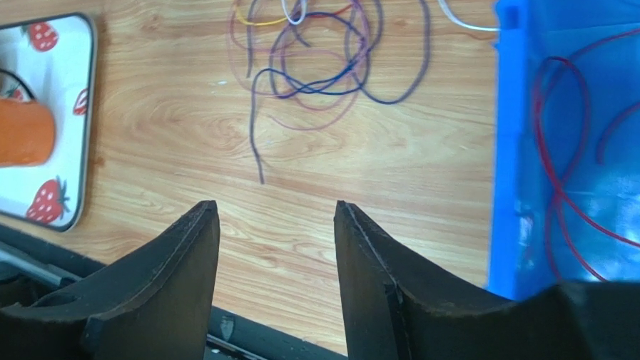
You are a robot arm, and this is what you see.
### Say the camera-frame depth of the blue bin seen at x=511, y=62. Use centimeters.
20.8 cm.

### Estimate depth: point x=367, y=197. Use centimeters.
36.1 cm.

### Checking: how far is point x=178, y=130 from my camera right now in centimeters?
45.8 cm.

